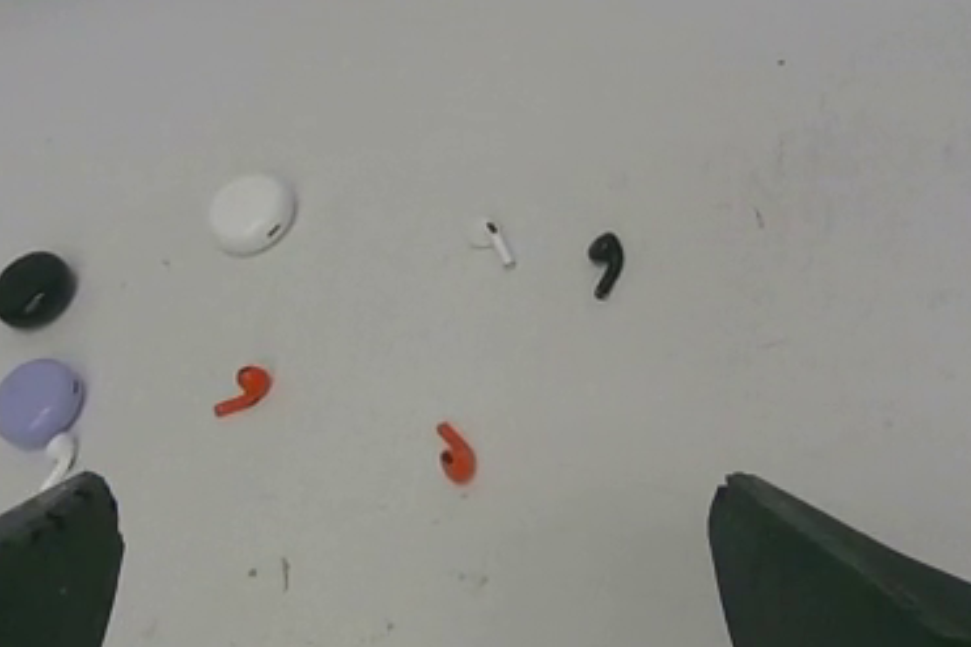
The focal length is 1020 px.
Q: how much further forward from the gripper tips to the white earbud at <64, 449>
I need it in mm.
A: 217 millimeters along the approach axis.
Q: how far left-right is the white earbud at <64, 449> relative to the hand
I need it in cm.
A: Roughly 18.3 centimeters left.
